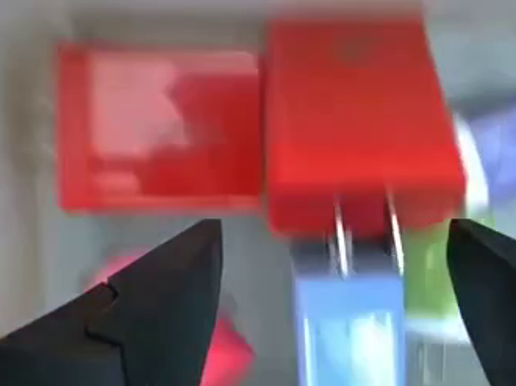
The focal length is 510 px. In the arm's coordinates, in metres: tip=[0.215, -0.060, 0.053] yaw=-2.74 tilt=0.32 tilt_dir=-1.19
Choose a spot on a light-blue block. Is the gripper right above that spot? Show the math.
Light-blue block: at (346, 336)
Going straight down, the gripper lands at: (330, 229)
Error right in the picture ≈ 0.004 m
Error up in the picture ≈ -0.026 m
Picture right, in the arm's axes = (cos(yaw), sin(yaw)) = (cos(-2.74), sin(-2.74)) = (-0.920, -0.391)
Picture up, in the arm's axes = (-sin(yaw), cos(yaw)) = (0.391, -0.920)
Move = error right × picture right + error up × picture up = 0.004 × (-0.920, -0.391) + (-0.026) × (0.391, -0.920) = (-0.014, 0.022) m
Target = tip + move = (0.215, -0.060) + (-0.014, 0.022) = (0.201, -0.038) m
Length of the move = √((-0.014)² + 0.022²) = 0.026 m
Lined up (within 0.02 m)? 0.026 ≥ 0.02, so no
